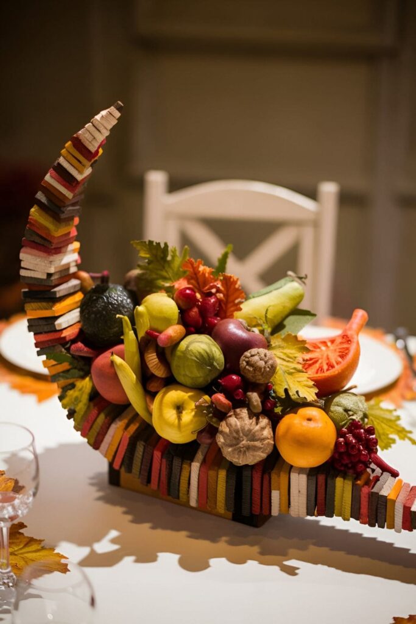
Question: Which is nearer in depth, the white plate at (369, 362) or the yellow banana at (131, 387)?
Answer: The yellow banana.

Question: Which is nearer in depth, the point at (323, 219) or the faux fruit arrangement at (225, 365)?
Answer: The faux fruit arrangement at (225, 365).

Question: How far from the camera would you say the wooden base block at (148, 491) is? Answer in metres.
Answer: Roughly 1.4 m.

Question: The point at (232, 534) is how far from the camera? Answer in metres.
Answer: Roughly 1.3 m.

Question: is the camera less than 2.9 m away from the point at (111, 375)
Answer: Yes.

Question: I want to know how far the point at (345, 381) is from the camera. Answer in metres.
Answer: Roughly 1.3 m.

